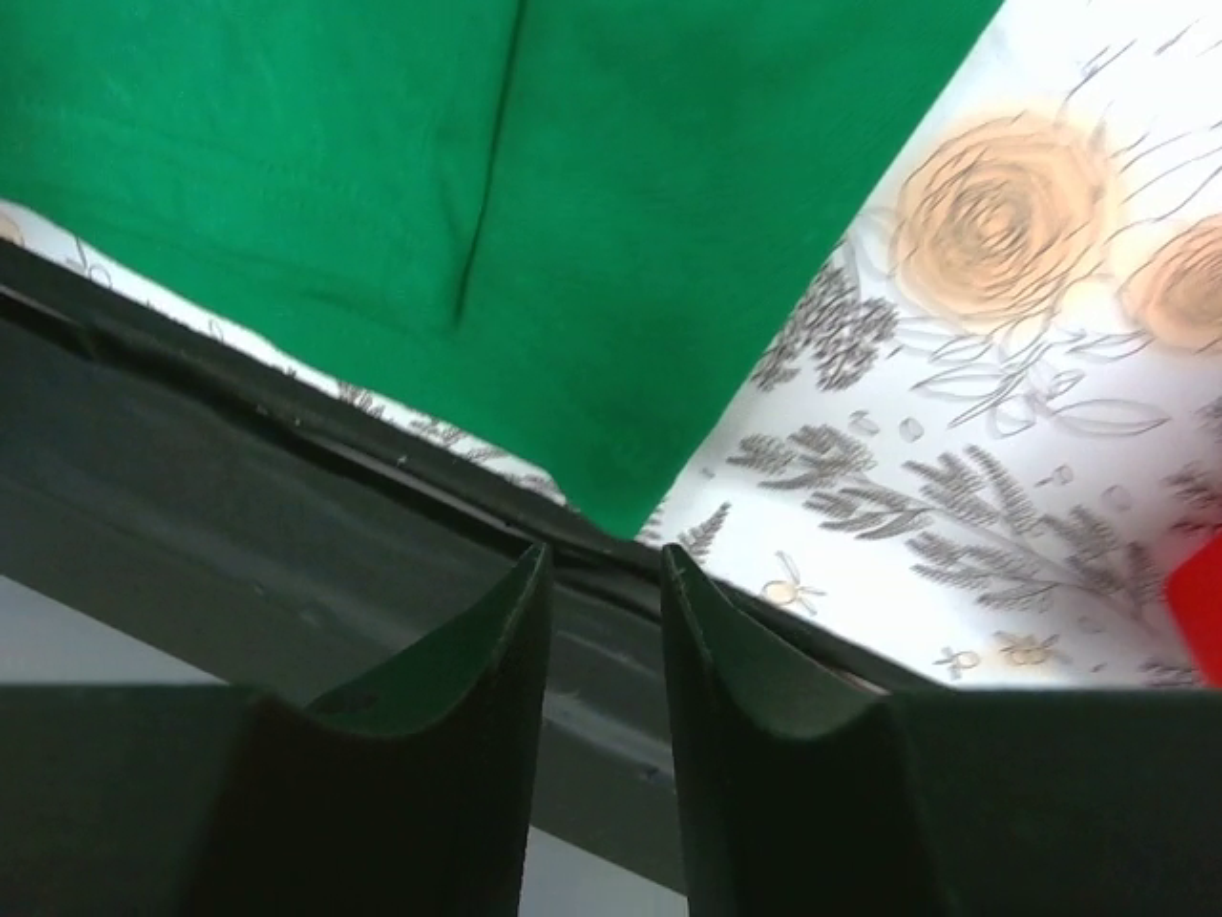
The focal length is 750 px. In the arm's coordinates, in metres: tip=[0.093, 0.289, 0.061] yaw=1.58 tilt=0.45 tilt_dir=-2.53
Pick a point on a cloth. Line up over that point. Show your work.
Cloth: at (541, 220)
Where the gripper would land: (654, 459)
Gap right in the image ≈ -0.026 m
Gap up in the image ≈ 0.057 m
Image right, in the arm's axes = (cos(yaw), sin(yaw)) = (cos(1.58), sin(1.58)) = (-0.009, 1.000)
Image up, in the arm's axes = (-sin(yaw), cos(yaw)) = (-1.000, -0.009)
Move = gap right × image right + gap up × image up = -0.026 × (-0.009, 1.000) + 0.057 × (-1.000, -0.009) = (-0.057, -0.027) m
New position = tip + move = (0.093, 0.289) + (-0.057, -0.027) = (0.036, 0.262) m
Length of the move = √((-0.057)² + (-0.027)²) = 0.063 m
Already lined up (within 0.02 m)? 0.063 ≥ 0.02, so no
